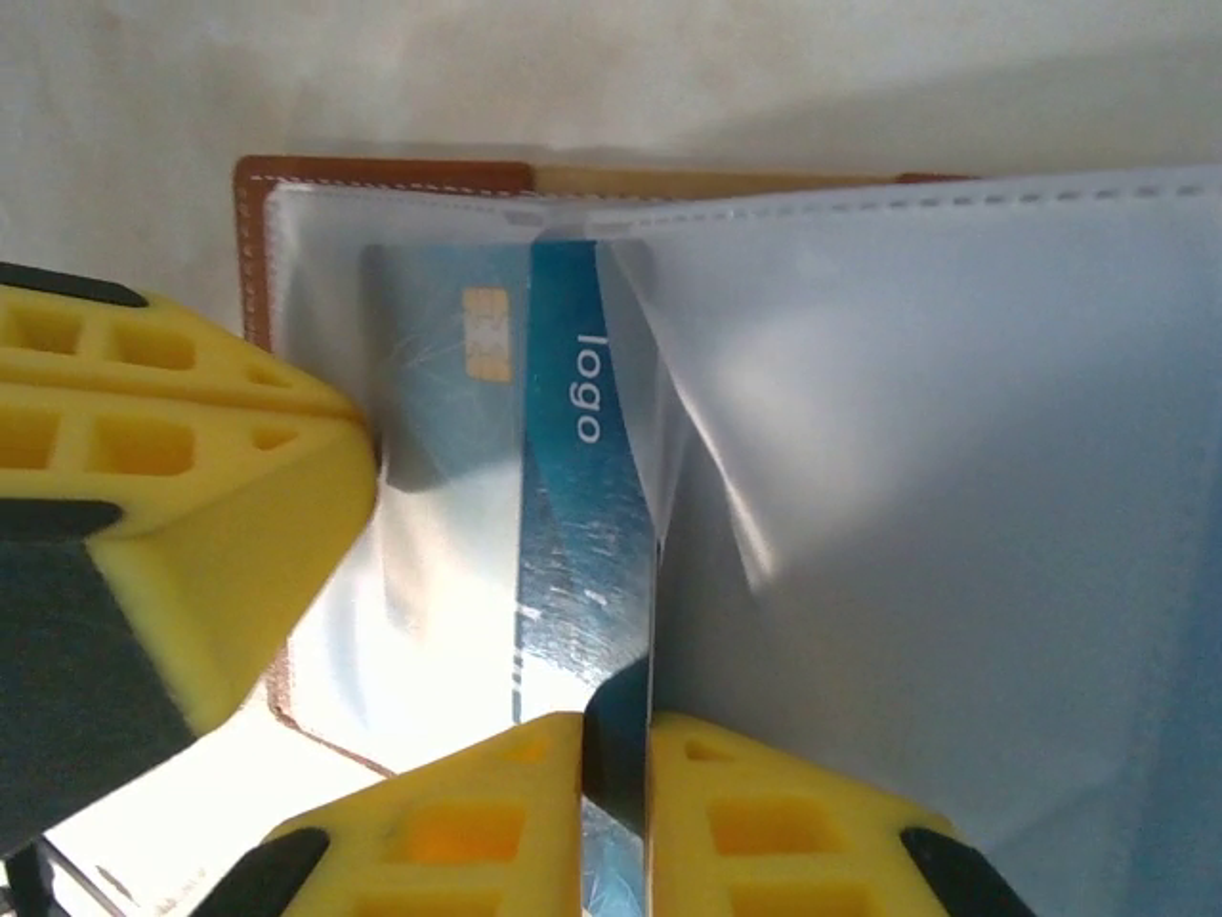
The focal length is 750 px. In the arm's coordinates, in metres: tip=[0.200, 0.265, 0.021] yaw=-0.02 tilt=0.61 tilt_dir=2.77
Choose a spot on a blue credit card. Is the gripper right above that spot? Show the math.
Blue credit card: at (575, 480)
Going straight down, the gripper lands at: (645, 722)
Error right in the picture ≈ -0.013 m
Error up in the picture ≈ 0.032 m
Picture right, in the arm's axes = (cos(yaw), sin(yaw)) = (cos(-0.02), sin(-0.02)) = (1.000, -0.020)
Picture up, in the arm's axes = (-sin(yaw), cos(yaw)) = (0.020, 1.000)
Move = error right × picture right + error up × picture up = -0.013 × (1.000, -0.020) + 0.032 × (0.020, 1.000) = (-0.012, 0.032) m
Goal = tip + move = (0.200, 0.265) + (-0.012, 0.032) = (0.188, 0.297) m
Distance to move = √((-0.012)² + 0.032²) = 0.034 m
Lined up (within 0.02 m)? 0.034 ≥ 0.02, so no
